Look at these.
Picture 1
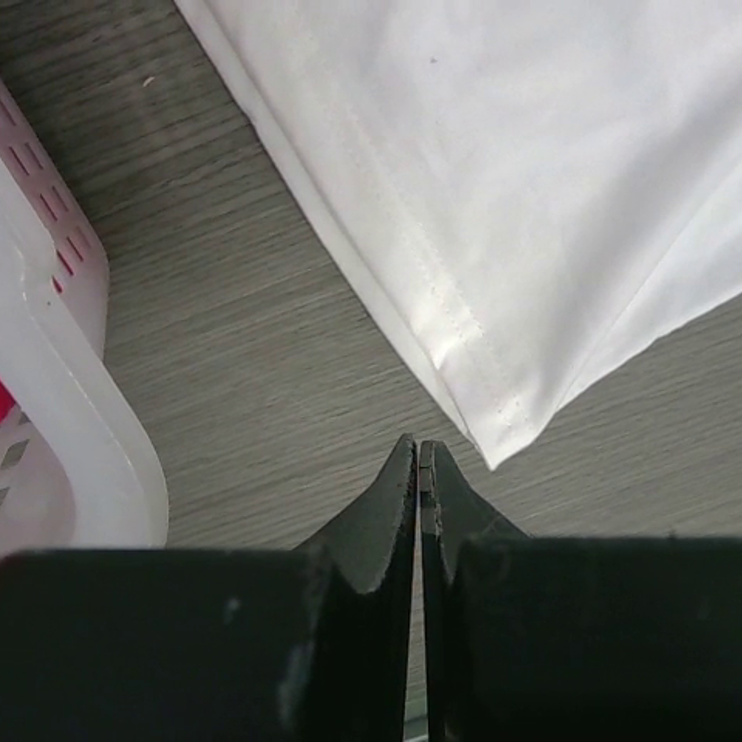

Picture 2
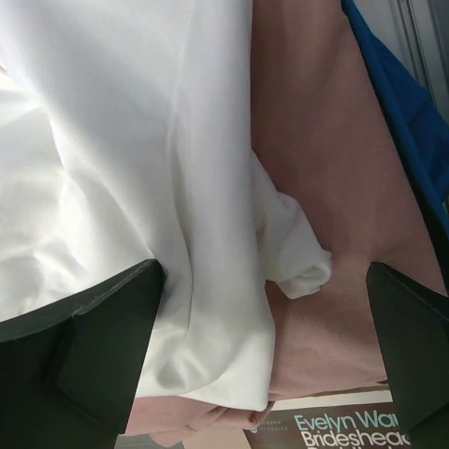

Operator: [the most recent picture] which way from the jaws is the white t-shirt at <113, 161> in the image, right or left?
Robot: left
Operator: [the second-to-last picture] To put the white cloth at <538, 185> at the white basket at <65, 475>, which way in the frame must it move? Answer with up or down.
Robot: down
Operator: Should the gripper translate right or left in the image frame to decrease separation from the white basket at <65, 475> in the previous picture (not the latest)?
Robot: left
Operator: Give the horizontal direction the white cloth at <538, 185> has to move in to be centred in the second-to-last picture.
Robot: left
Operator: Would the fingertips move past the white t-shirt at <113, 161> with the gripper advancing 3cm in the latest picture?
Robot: Yep
